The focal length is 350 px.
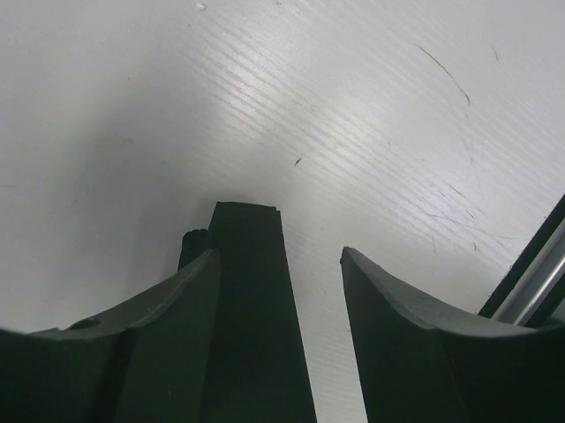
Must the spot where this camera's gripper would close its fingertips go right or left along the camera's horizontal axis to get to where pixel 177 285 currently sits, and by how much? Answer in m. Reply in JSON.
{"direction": "left", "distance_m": 0.030}

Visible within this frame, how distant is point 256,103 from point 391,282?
0.112 metres

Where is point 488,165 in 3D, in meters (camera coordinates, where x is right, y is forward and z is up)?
(0.128, 0.214, 0.032)

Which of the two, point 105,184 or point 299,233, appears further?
point 299,233

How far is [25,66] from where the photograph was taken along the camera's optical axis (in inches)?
5.64

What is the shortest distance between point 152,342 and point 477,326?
2.58 inches

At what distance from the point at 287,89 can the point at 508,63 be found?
132 millimetres

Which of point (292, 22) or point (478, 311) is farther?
point (478, 311)

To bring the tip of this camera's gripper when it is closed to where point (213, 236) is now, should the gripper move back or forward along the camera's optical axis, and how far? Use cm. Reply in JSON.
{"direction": "forward", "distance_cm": 2.4}

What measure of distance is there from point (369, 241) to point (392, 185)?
0.036 m

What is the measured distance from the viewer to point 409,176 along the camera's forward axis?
203 millimetres

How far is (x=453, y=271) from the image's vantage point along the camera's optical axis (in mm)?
233

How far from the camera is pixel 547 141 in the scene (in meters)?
0.219

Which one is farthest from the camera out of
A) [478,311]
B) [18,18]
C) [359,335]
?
[478,311]

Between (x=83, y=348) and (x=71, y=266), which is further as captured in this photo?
(x=71, y=266)

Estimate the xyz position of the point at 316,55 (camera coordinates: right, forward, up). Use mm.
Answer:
(16, 170, 80)

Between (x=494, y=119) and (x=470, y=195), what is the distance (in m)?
0.047

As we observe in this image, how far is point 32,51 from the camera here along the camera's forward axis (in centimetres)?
14.2

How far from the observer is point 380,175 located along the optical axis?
19.8cm

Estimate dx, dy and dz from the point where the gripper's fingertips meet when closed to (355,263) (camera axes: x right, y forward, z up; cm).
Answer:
(2.7, -2.8, 0.1)

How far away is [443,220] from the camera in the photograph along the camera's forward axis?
21.8cm

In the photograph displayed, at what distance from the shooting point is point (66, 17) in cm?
14.2

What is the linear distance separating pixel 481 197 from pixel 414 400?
0.188m

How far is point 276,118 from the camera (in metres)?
0.174

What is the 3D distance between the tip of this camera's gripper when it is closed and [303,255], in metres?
0.054

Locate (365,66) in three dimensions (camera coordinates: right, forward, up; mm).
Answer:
(42, 177, 77)

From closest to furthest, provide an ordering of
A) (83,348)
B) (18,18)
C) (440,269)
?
(83,348), (18,18), (440,269)
